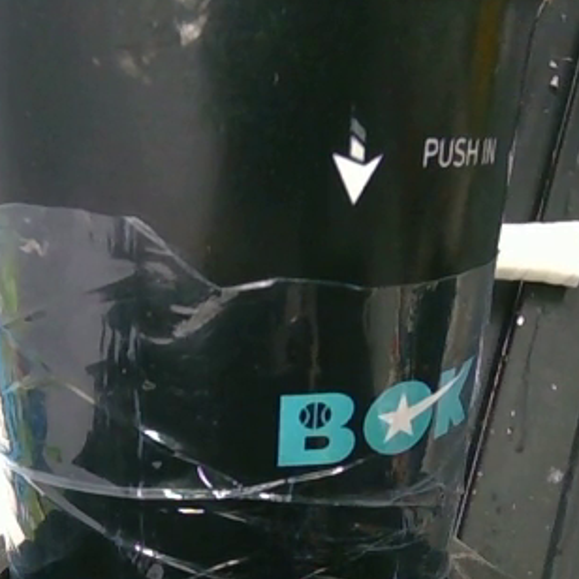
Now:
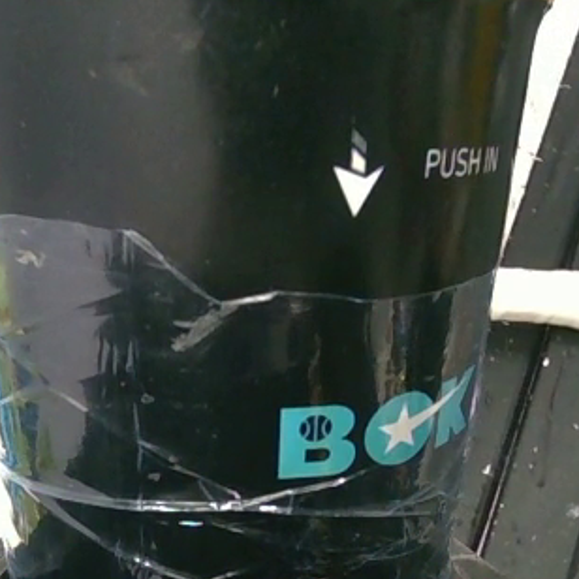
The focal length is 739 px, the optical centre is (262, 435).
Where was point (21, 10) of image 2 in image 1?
on the gripper
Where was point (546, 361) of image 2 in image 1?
[520, 320]
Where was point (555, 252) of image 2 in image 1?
[526, 203]
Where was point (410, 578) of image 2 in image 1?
on the gripper
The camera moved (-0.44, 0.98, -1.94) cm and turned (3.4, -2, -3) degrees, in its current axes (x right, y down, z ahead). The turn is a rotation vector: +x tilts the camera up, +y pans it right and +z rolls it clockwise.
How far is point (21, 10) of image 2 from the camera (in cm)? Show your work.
Match in image 1: it moves with the camera, so can't triangulate
Depth by eye ~ 6.2 cm
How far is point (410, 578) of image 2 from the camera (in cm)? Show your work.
Match in image 1: it moves with the camera, so can't triangulate
Depth by eye ~ 8.9 cm
